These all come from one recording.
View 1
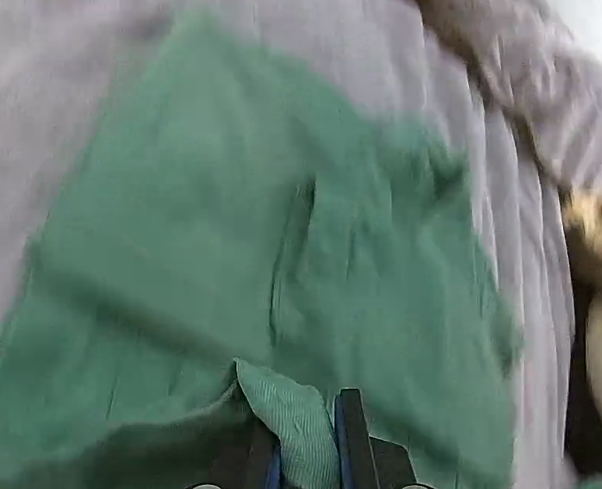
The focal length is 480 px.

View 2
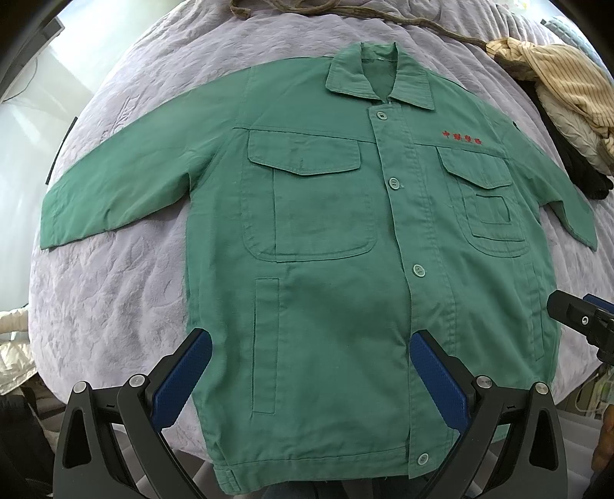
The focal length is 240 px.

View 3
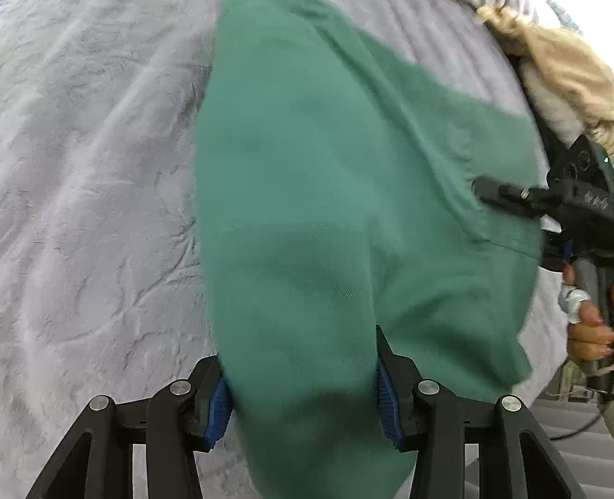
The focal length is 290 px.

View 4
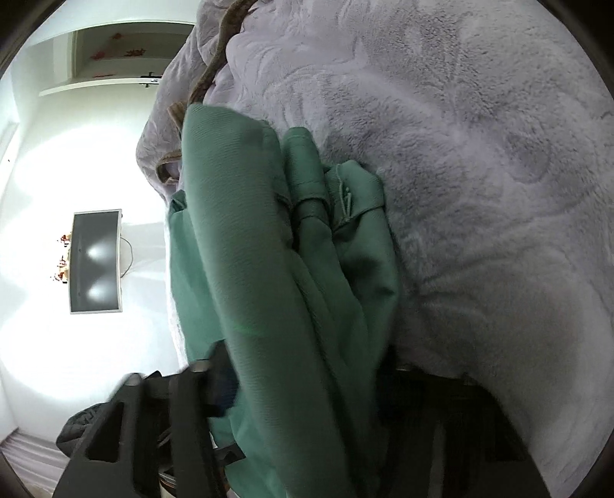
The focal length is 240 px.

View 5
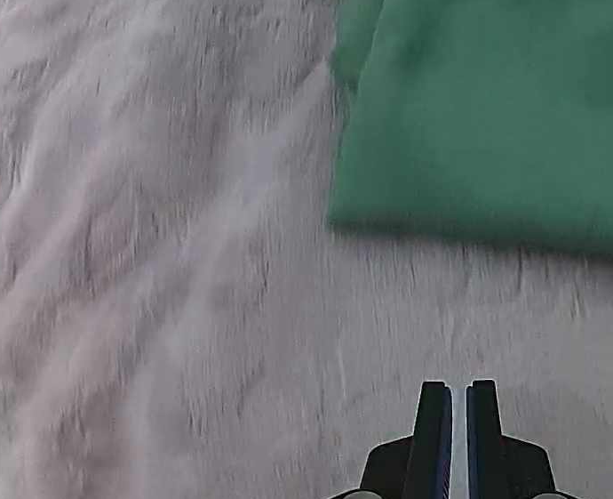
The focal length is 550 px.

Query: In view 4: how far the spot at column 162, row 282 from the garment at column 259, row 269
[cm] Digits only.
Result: 166.9
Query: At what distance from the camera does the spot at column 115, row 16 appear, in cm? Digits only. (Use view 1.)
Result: 28.0
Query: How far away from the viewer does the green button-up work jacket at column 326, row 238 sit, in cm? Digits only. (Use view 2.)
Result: 24.0
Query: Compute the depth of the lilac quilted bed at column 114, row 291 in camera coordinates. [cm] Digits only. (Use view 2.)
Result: 23.8
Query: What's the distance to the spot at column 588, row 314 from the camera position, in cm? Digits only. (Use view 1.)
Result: 73.5
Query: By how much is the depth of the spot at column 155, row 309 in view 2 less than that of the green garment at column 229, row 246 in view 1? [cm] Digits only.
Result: 7.1
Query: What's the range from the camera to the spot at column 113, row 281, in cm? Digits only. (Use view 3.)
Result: 11.3
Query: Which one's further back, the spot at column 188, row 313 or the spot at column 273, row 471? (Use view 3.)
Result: spot at column 188, row 313
